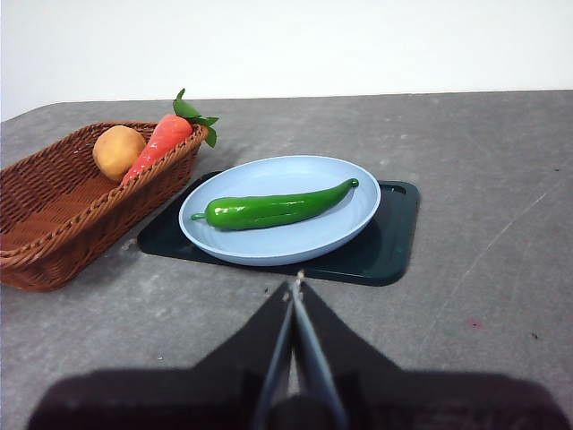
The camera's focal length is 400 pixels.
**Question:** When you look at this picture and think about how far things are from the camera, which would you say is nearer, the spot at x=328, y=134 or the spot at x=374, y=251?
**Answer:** The spot at x=374, y=251

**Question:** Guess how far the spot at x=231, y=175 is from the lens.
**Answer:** 462 millimetres

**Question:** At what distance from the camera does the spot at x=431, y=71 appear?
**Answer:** 671 millimetres

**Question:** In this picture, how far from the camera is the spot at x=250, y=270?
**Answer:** 357 millimetres

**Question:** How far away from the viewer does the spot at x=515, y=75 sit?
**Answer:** 639 millimetres

